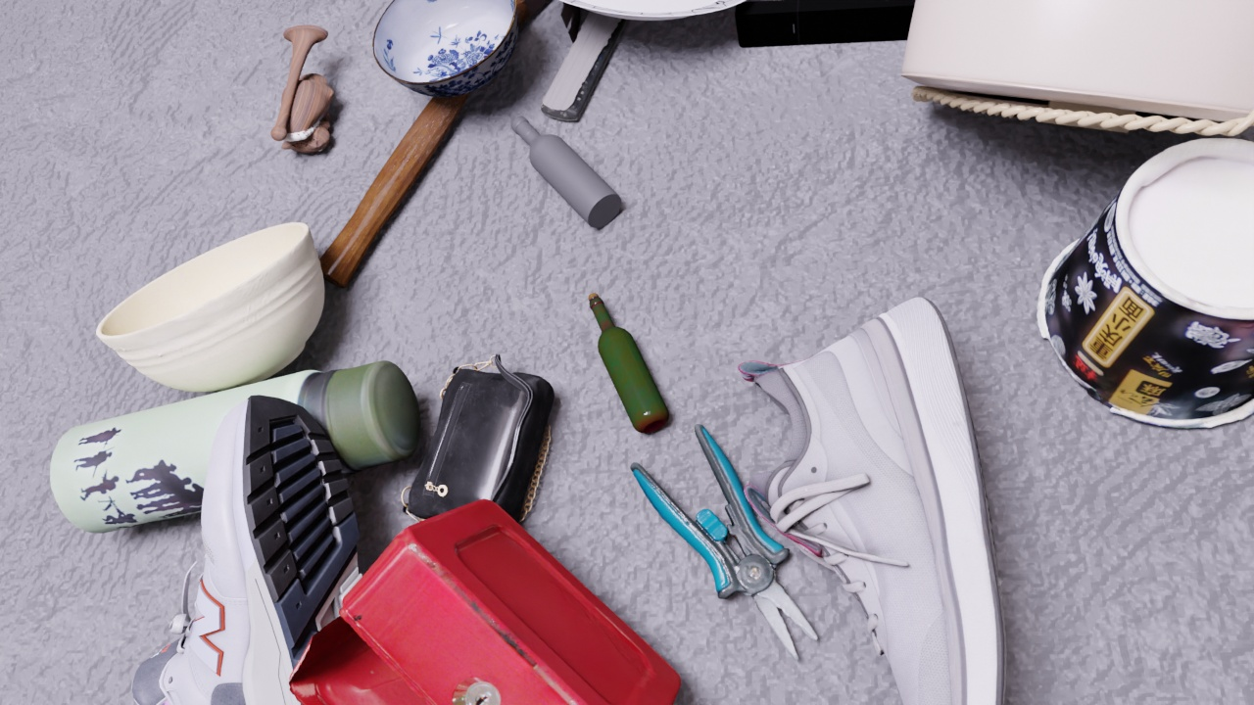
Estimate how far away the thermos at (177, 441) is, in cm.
59.2
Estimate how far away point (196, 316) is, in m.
0.585
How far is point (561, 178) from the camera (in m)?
0.643
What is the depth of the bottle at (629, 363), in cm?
58.9
